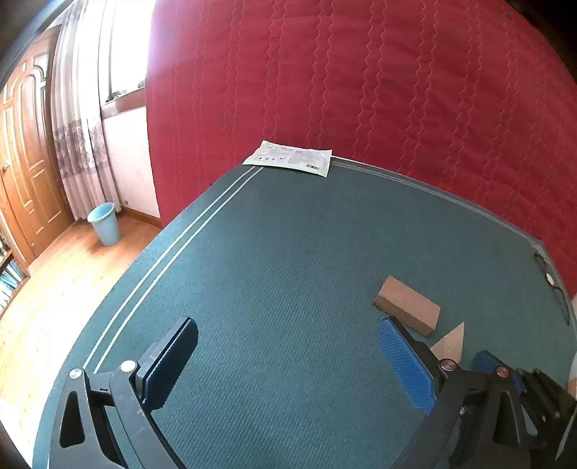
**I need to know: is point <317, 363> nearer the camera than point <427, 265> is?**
yes

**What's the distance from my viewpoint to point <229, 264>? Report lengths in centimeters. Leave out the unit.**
20.3

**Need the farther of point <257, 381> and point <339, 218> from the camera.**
point <339, 218>

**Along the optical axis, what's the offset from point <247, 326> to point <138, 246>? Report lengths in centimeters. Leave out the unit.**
105.6

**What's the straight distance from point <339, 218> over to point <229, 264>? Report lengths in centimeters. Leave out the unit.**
14.3

